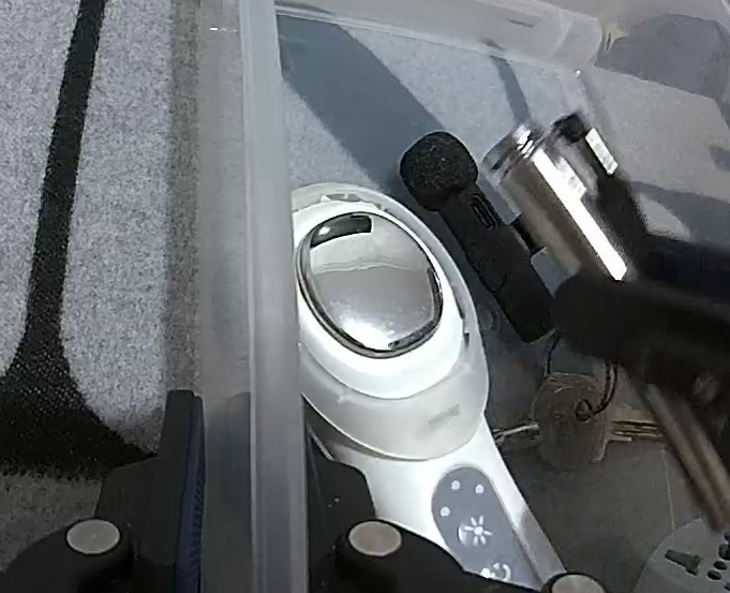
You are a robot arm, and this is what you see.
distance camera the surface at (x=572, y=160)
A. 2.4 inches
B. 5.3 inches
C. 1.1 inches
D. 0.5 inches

B.

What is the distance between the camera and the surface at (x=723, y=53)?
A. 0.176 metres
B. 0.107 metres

A.

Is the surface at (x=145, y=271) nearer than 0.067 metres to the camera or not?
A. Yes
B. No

B.

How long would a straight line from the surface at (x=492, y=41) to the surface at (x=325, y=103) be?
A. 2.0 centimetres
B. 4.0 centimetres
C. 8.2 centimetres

C.

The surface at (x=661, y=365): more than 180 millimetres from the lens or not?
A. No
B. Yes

A.

